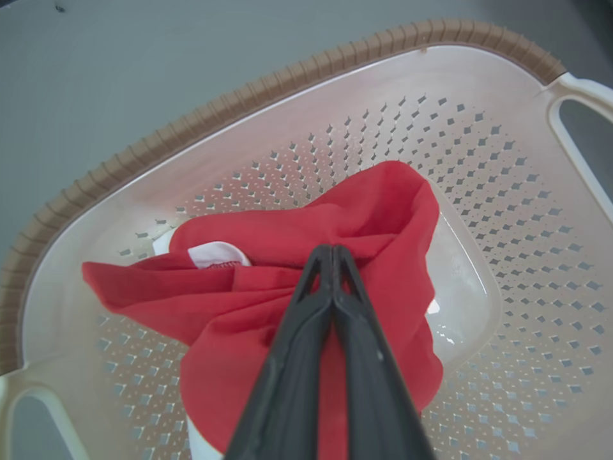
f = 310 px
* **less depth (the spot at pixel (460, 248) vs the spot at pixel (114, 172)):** spot at pixel (114, 172)
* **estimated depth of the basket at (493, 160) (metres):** 0.20
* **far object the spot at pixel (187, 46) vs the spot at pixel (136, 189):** spot at pixel (187, 46)
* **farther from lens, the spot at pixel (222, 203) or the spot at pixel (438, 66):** spot at pixel (222, 203)
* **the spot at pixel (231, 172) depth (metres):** 0.21
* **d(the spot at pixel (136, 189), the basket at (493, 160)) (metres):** 0.22
